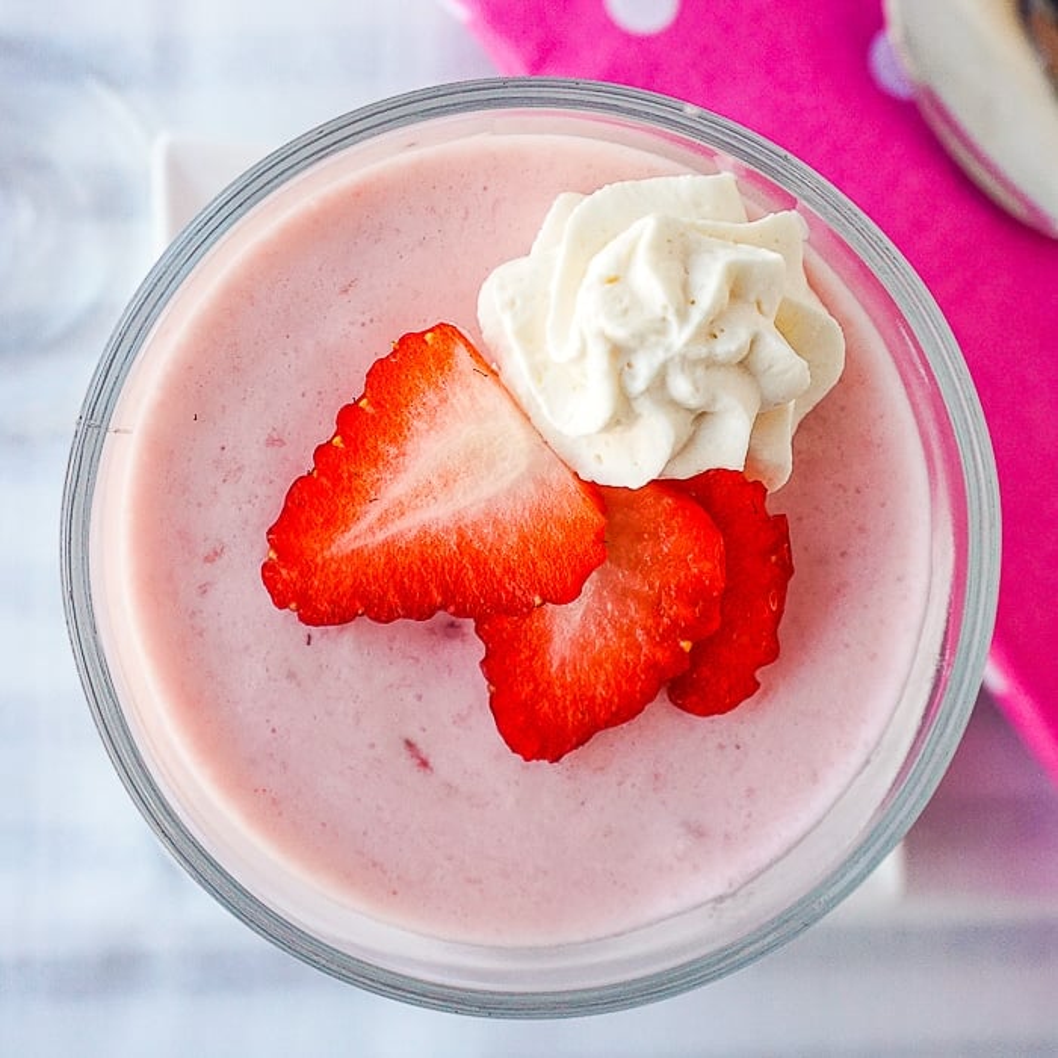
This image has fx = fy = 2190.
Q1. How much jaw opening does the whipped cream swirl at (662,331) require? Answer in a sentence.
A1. To grasp the whipped cream swirl at (662,331), the gripper must open about 3.2 cm.

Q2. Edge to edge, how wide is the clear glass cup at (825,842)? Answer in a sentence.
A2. The true width of the clear glass cup at (825,842) is 8.8 cm.

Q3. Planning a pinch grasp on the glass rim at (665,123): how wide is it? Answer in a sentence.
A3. The real-world width of the glass rim at (665,123) is close to 8.8 cm.

